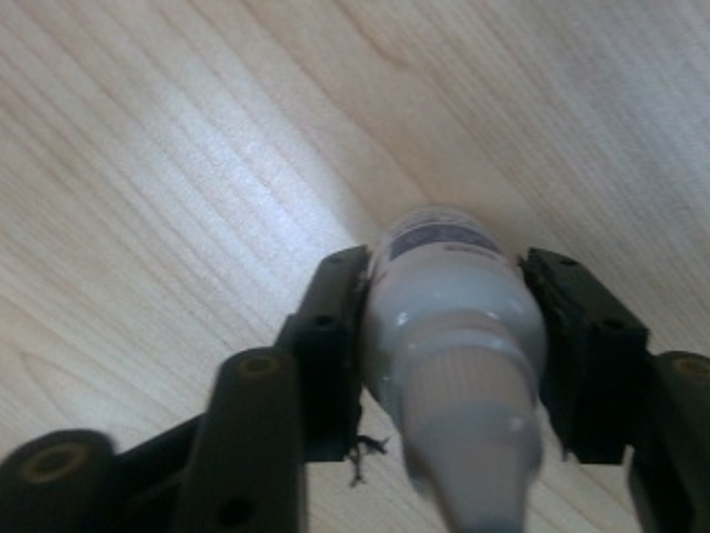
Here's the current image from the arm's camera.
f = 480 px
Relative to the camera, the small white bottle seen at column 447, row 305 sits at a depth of 7.3 cm.
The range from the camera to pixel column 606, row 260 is 11.7 cm.
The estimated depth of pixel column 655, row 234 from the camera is 11.3 cm.
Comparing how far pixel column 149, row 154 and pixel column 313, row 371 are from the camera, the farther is pixel column 149, row 154.
